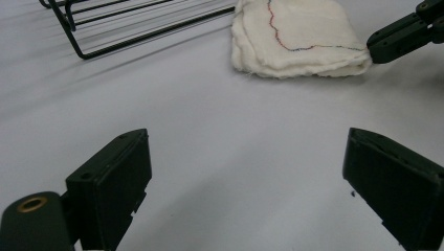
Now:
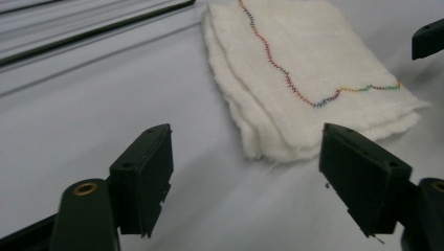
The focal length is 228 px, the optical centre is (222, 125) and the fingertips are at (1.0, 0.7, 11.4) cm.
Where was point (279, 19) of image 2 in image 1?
[290, 7]
